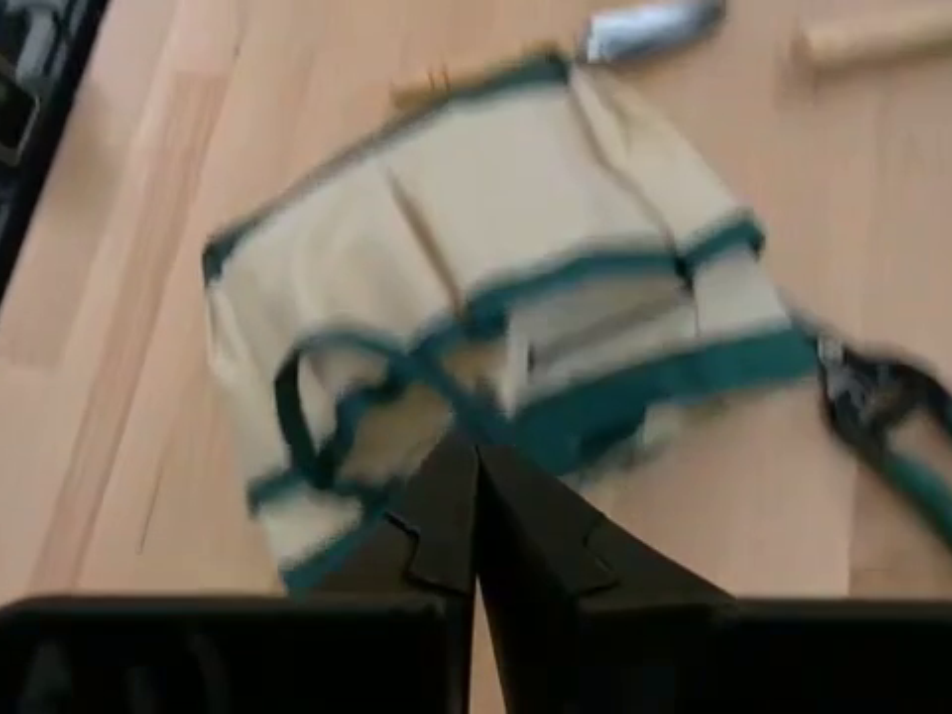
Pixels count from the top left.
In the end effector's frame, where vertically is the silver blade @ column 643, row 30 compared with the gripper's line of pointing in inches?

3.8 inches up.

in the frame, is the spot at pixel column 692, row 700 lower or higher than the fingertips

Lower.

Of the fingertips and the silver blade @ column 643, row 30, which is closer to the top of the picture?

The silver blade @ column 643, row 30.

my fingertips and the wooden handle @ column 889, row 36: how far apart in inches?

~13.2 inches.

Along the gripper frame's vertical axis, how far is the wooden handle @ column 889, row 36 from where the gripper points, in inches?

3.6 inches up.

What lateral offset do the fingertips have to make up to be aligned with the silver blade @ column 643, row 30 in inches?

3.9 inches to the right.

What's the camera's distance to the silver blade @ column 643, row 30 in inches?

~12.4 inches.

